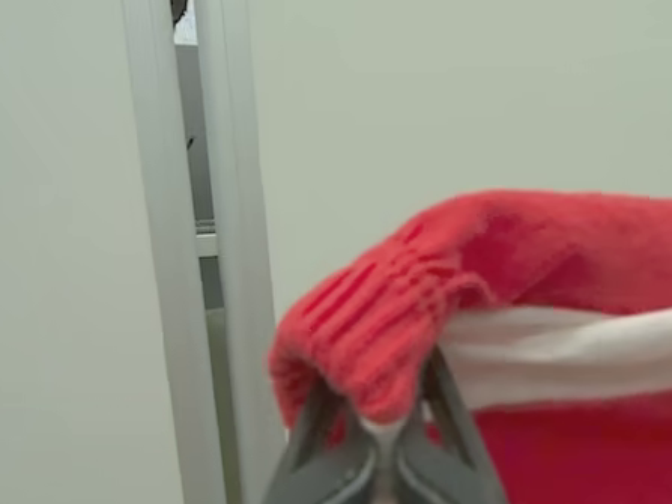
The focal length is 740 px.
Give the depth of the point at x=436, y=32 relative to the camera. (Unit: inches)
21.0
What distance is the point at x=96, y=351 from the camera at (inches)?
19.7
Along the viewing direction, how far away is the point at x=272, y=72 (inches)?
19.6
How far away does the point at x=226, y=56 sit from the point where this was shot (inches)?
19.1
